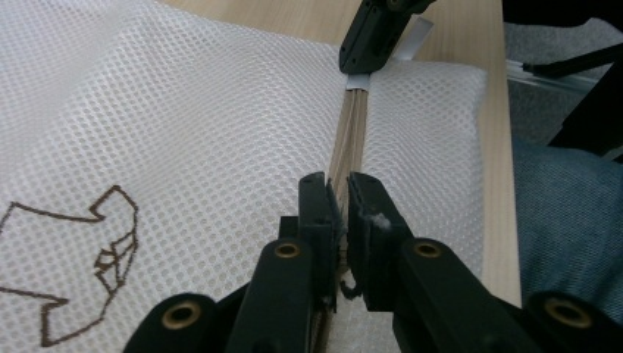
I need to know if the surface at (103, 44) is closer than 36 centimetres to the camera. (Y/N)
Y

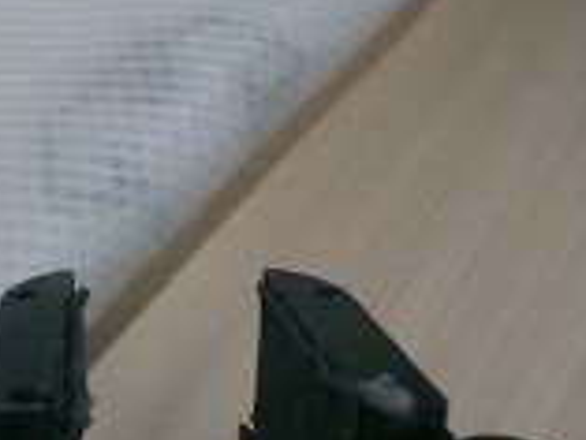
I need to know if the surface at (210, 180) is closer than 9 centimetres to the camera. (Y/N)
N

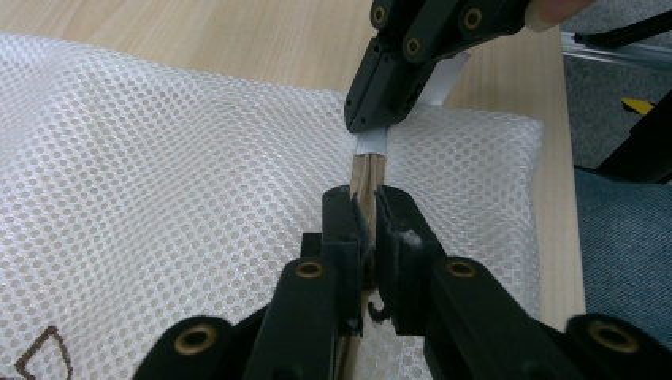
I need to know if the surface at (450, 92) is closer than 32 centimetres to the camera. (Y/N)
Y

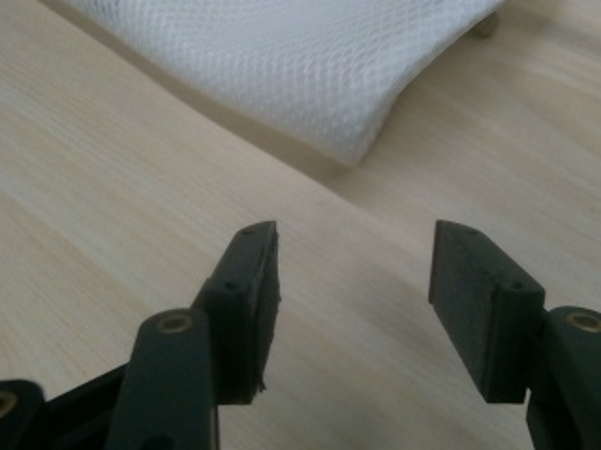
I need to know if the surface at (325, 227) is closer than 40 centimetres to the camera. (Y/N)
Y

